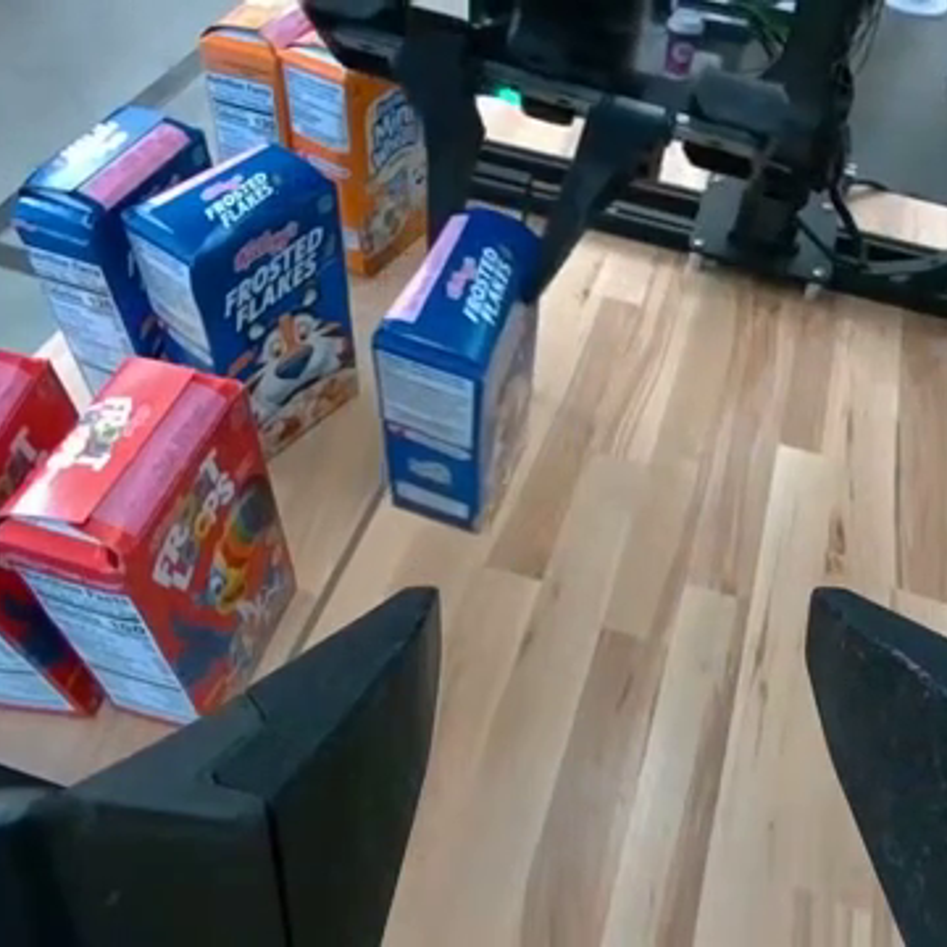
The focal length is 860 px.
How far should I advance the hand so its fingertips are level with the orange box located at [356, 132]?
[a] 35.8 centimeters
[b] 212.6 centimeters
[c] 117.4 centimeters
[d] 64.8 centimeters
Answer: a
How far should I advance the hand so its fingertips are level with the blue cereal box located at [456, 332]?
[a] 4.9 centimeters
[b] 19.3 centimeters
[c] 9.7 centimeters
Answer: b
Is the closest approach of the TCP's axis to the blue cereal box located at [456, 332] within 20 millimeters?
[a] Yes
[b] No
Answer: b
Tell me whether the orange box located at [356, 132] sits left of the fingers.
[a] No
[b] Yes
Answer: b
